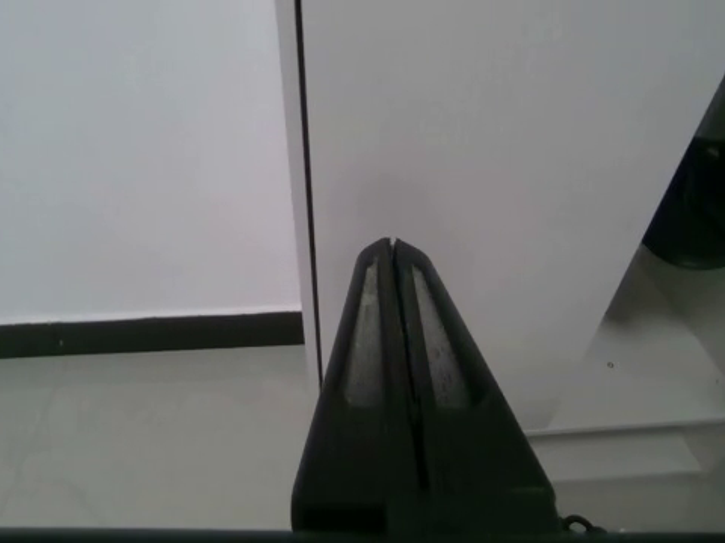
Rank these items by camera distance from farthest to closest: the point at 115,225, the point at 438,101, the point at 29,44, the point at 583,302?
1. the point at 115,225
2. the point at 29,44
3. the point at 583,302
4. the point at 438,101

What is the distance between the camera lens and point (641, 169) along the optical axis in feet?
1.069

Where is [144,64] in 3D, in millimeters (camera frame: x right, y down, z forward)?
(-232, -220, 521)

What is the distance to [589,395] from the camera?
0.598 m

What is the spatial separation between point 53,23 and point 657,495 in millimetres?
908

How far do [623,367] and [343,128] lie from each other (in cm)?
52.9

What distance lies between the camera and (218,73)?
1.749 ft

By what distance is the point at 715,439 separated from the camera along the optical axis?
2.085 feet

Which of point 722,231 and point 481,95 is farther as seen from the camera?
point 722,231

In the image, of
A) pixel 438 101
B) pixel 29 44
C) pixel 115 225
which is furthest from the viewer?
pixel 115 225

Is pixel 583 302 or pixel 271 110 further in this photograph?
pixel 271 110

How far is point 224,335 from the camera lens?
2.574 ft

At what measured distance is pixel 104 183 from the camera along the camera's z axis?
0.608 meters

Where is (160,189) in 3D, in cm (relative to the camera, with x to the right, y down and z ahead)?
(-25.5, -10.4, 62.0)

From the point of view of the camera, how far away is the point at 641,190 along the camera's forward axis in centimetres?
33.7

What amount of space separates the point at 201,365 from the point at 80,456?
0.203 meters

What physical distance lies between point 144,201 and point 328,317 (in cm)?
38.9

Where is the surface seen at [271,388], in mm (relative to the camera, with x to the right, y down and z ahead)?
(-140, 179, 753)

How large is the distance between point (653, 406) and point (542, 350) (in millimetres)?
248

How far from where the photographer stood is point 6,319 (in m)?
0.740

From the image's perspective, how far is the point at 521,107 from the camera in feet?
0.935

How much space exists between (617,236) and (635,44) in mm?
140

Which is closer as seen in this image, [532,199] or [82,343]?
[532,199]
